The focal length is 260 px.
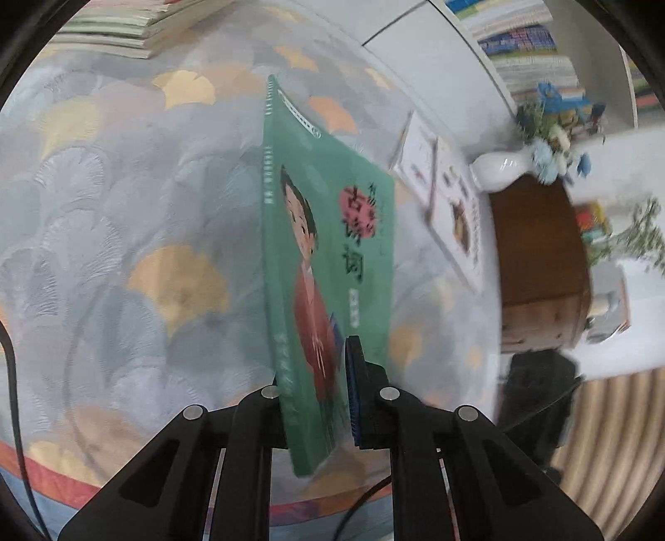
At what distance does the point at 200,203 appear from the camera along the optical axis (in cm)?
12.8

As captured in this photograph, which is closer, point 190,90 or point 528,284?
point 190,90

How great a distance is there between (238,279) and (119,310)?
6.9cm

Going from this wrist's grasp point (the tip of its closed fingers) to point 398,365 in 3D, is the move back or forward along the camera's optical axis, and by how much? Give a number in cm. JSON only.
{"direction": "forward", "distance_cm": 7.9}

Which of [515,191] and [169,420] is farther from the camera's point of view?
[515,191]

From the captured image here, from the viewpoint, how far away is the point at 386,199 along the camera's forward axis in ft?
0.760

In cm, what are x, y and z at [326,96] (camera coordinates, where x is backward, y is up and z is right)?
(-21.3, 18.3, -0.3)

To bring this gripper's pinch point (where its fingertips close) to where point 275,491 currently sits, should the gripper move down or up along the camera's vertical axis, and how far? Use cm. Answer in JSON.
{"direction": "down", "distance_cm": 10.5}

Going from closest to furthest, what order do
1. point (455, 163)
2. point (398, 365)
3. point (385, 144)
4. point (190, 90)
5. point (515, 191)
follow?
point (190, 90)
point (398, 365)
point (385, 144)
point (455, 163)
point (515, 191)

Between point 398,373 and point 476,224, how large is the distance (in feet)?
1.124

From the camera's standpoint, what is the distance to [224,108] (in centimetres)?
14.2

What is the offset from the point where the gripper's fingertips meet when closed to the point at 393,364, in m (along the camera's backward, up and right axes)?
(-0.074, -0.040, 0.054)

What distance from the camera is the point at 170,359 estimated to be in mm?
105

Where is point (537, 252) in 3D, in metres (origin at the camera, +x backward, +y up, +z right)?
(-0.441, 0.056, 0.475)

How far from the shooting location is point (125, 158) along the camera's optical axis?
99 millimetres

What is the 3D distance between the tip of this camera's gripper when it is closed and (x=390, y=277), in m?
0.107

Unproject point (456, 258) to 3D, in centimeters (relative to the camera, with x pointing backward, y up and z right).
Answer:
(-31.6, 2.6, 17.1)

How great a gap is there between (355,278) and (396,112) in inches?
10.98

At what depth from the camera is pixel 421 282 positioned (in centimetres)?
24.8

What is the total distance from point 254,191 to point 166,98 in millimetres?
98

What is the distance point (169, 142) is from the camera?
0.382 feet

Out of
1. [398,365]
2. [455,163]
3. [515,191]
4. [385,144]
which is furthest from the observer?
[515,191]

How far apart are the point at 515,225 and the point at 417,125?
1.235ft

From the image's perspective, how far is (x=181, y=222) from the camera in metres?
0.119

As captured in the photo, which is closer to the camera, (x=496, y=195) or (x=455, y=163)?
(x=455, y=163)

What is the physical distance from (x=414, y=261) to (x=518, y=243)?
44.4 centimetres

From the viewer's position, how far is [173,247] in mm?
115
